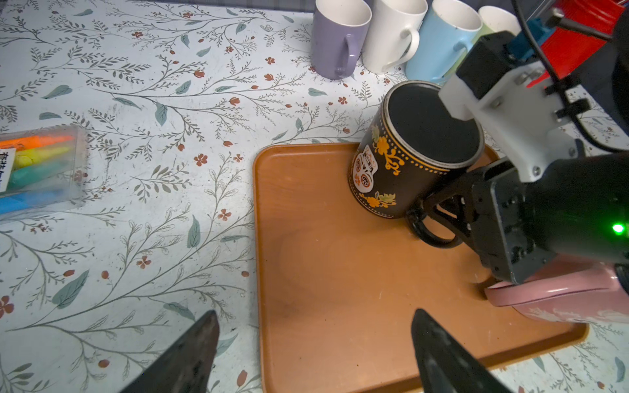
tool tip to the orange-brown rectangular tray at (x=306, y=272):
15.0 cm.
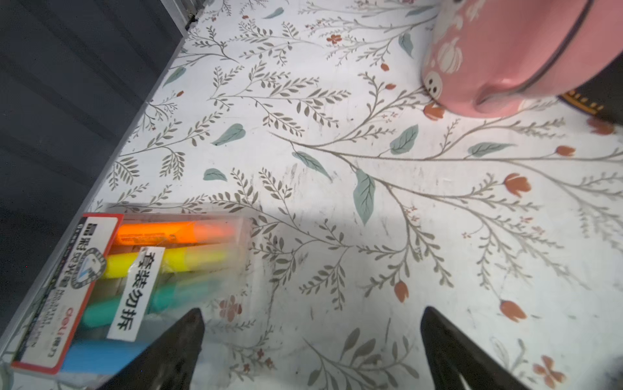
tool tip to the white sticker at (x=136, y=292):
11.6 cm.
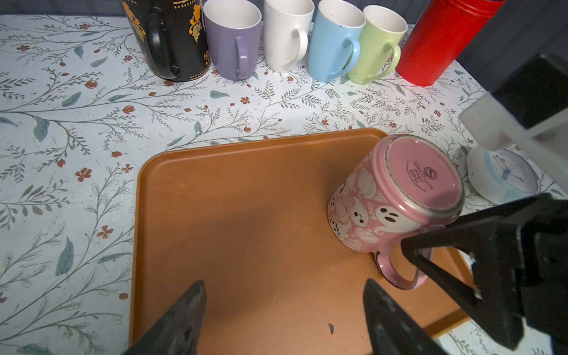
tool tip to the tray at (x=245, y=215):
16.1 cm.
